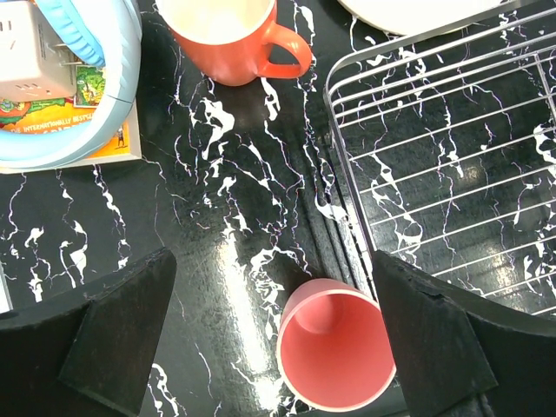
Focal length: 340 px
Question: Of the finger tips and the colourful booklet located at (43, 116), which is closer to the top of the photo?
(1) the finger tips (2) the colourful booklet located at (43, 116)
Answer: 2

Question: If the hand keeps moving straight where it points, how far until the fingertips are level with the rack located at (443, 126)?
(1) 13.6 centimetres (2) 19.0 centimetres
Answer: 2

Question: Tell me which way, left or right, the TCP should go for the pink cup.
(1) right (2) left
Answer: 1

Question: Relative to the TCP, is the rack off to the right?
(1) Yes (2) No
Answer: 1

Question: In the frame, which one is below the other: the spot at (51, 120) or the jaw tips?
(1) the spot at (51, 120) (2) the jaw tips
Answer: 2

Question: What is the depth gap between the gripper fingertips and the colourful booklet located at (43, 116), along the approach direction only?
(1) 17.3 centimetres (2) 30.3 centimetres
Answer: 1

